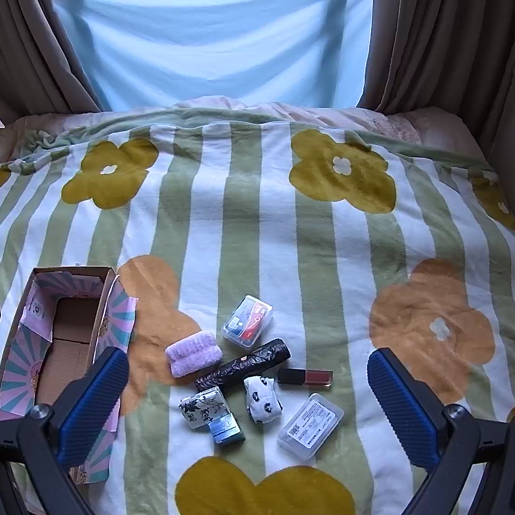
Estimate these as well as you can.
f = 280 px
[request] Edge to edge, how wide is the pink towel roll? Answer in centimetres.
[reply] ~5.0 cm
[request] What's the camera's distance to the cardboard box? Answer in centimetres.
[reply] ~44.5 cm
